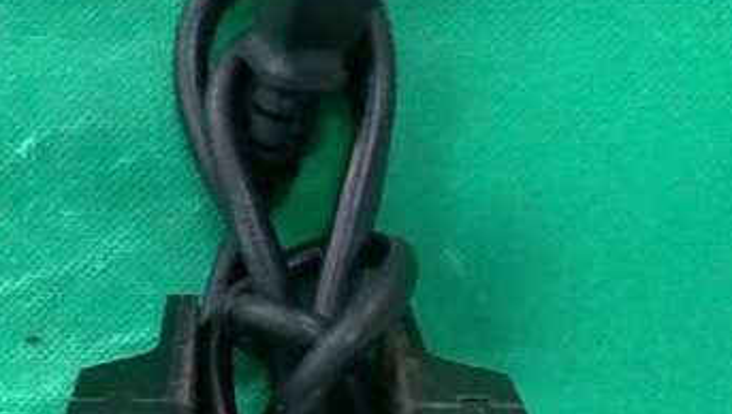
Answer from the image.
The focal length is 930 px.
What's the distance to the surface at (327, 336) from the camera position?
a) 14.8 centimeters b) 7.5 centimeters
a) 14.8 centimeters
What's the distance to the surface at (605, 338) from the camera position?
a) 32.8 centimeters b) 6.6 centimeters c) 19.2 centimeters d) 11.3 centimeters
c) 19.2 centimeters
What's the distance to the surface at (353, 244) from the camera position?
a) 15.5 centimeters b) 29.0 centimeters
a) 15.5 centimeters
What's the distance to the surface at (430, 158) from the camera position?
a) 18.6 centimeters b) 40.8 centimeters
a) 18.6 centimeters
